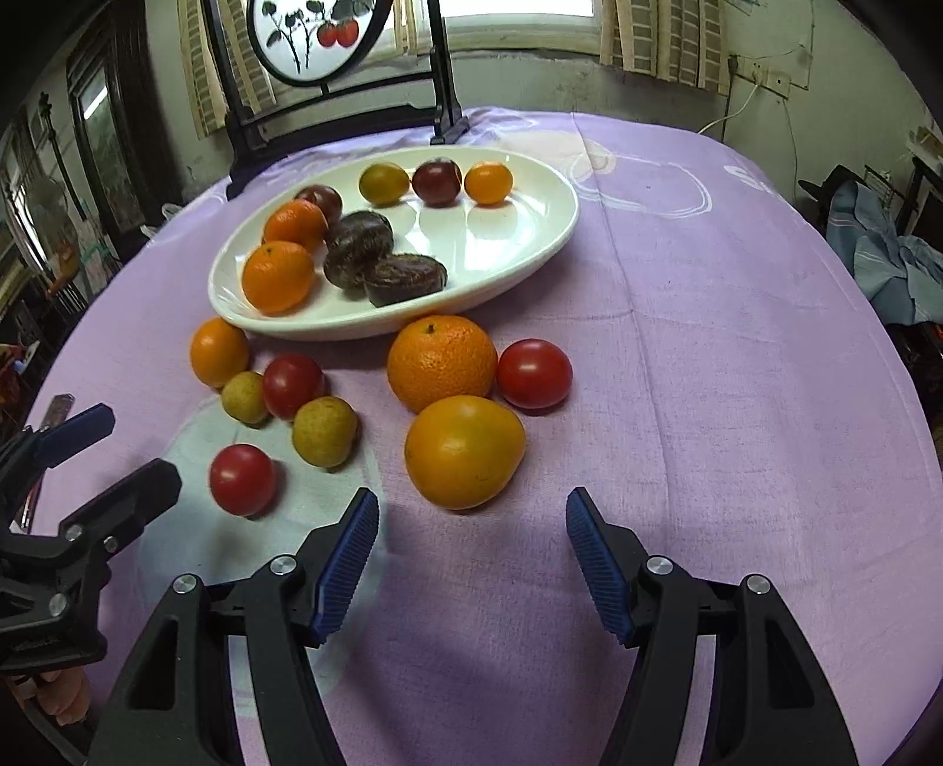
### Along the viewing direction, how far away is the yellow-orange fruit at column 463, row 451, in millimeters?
approximately 109 mm

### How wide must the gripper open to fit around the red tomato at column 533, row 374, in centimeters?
approximately 3.0 cm

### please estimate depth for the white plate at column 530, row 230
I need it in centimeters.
approximately 21.6 cm

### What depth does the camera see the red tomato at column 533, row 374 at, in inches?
approximately 5.3 in

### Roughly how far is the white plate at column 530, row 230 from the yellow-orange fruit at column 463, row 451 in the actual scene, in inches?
approximately 6.7 in

